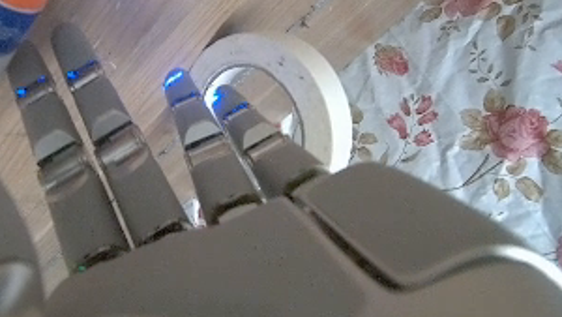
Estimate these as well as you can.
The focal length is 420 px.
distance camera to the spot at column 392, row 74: 58.0 cm
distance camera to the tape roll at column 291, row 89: 24.3 cm
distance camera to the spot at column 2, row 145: 19.5 cm
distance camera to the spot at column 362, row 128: 59.3 cm
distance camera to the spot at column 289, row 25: 33.8 cm
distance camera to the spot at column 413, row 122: 57.2 cm
